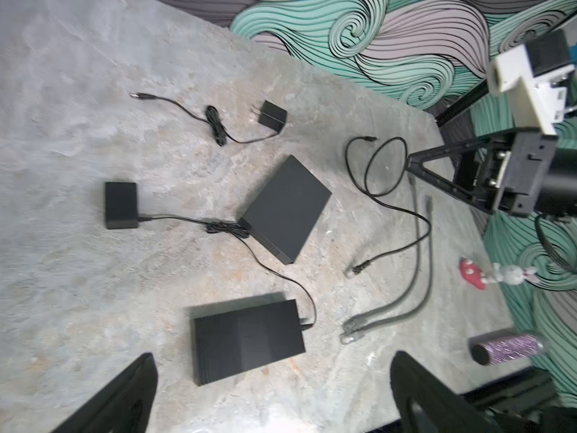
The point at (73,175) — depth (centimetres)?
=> 28.7 centimetres
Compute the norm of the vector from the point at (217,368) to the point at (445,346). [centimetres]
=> 45.1 centimetres
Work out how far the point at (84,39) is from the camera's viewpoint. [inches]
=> 14.1 inches
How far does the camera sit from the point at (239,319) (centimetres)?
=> 29.5 centimetres
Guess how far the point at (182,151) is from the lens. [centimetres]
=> 36.9 centimetres
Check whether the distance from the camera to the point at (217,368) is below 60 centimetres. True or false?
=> True
